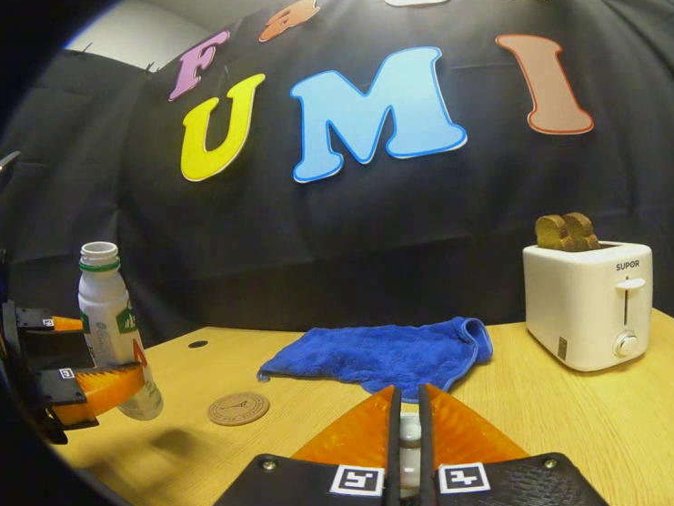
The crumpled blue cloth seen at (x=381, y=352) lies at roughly 38.5 cm from the camera.
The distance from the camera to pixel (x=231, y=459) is 19.9 cm.
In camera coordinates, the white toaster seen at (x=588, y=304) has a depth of 20.4 cm.
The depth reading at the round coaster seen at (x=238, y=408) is 30.6 cm.
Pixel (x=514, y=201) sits 43.8 cm from the camera.
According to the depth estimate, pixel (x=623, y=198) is 35.3 cm from the camera.
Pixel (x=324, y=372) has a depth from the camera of 37.7 cm.
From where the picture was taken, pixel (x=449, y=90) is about 46.2 cm away.
